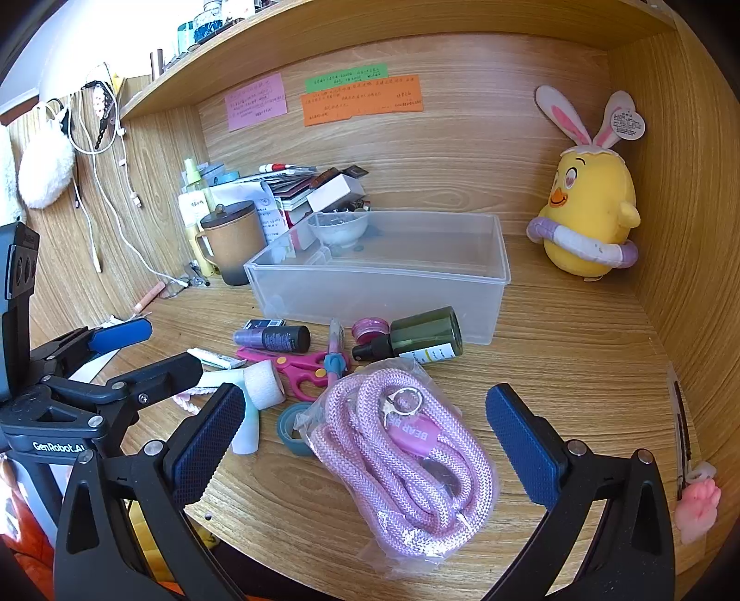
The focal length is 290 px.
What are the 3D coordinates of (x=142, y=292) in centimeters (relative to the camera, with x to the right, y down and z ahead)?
(-41.4, -2.8, 41.5)

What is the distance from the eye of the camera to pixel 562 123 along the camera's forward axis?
268 millimetres

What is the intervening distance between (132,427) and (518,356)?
391 millimetres

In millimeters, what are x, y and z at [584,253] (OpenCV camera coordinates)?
(236, -58, 238)

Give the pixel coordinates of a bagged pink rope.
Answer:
(406, 457)

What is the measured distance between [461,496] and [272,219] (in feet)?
1.46

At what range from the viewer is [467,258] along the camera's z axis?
0.36 m

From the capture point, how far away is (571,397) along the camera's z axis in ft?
0.60

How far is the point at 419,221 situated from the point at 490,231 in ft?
0.31

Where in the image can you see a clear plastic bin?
[384, 286]

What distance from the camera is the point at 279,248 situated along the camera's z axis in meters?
0.33

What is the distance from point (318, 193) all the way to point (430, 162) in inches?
7.28

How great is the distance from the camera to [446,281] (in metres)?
0.22

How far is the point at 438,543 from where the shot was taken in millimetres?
97

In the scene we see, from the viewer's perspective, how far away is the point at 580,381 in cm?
19.1

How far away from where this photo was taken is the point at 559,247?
0.906 ft

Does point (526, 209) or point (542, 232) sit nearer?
point (542, 232)

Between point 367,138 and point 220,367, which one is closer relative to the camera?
point 220,367

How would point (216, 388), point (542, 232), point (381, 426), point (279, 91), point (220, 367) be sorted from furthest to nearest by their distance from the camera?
point (279, 91)
point (542, 232)
point (220, 367)
point (216, 388)
point (381, 426)
